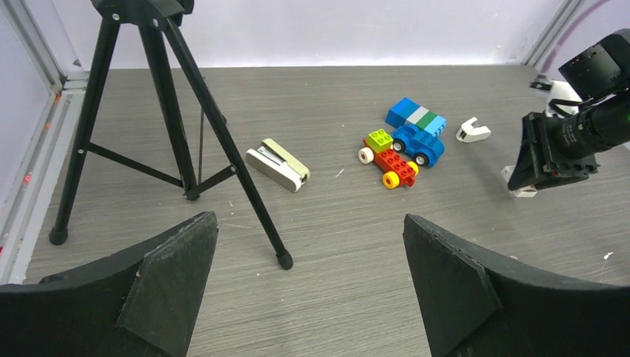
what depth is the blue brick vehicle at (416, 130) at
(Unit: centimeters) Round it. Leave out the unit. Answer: 59
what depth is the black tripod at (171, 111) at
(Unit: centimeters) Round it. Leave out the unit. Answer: 34
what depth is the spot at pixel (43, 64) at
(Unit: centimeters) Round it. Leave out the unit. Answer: 60
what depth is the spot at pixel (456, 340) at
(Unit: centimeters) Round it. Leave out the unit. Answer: 9
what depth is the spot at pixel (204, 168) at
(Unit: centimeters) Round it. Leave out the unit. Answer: 51
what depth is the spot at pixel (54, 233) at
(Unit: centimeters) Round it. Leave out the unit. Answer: 39
